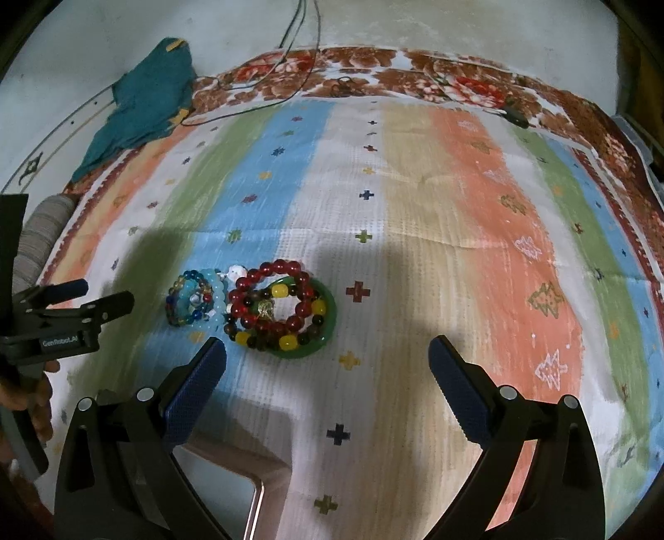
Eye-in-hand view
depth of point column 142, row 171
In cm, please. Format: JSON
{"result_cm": 40.4}
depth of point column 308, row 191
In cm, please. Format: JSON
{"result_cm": 28.8}
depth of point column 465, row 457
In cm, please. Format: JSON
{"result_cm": 12.9}
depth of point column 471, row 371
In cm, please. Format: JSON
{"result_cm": 7.7}
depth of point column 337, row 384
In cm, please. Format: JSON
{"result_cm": 17.2}
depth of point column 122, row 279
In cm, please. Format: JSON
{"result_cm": 24.6}
